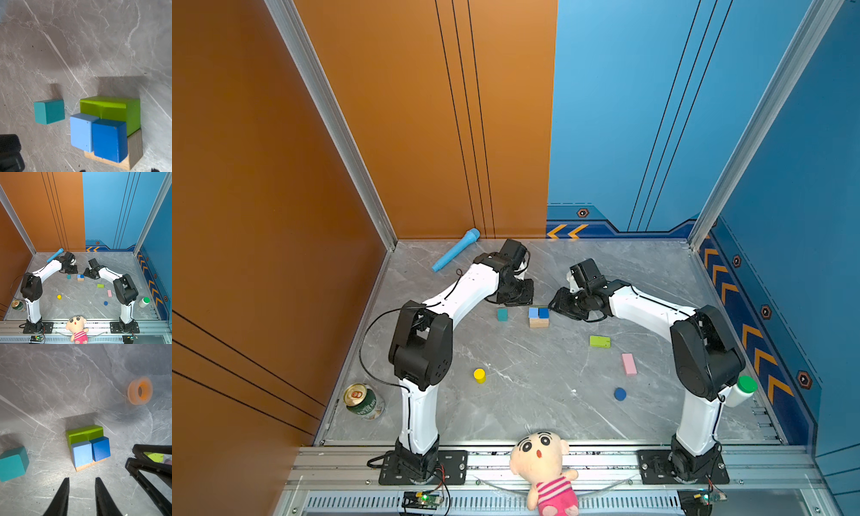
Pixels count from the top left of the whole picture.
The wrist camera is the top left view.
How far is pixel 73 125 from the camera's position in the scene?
0.161 m

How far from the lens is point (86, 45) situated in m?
0.202

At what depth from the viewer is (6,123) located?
16.06 inches

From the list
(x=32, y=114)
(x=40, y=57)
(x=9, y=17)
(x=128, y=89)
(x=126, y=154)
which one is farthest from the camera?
(x=9, y=17)

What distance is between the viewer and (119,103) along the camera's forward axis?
0.137 metres

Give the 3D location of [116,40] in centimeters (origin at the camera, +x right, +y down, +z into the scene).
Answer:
(3.5, -4.8, 16.8)

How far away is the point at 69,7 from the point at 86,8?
3.5 cm

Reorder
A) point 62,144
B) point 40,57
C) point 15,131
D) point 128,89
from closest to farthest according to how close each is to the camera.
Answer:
point 128,89
point 62,144
point 40,57
point 15,131

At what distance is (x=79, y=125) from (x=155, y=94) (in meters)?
0.081

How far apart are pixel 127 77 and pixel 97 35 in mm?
64

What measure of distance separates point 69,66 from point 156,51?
130 mm

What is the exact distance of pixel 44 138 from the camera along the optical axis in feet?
0.960

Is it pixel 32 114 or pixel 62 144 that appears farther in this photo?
pixel 32 114

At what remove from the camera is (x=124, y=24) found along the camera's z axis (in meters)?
0.160

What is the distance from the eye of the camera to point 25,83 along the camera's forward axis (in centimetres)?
32.5

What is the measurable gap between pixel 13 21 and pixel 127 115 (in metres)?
0.306

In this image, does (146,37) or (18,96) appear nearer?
(146,37)

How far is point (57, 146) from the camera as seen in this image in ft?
0.873

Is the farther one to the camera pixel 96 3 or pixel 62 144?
pixel 62 144

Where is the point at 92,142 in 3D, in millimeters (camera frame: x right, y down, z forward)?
(7, 51, 145)

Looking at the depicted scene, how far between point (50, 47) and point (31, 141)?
0.604ft

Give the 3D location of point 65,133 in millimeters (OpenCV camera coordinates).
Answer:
(-30, 70, 247)

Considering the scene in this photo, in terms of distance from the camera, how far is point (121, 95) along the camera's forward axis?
167mm
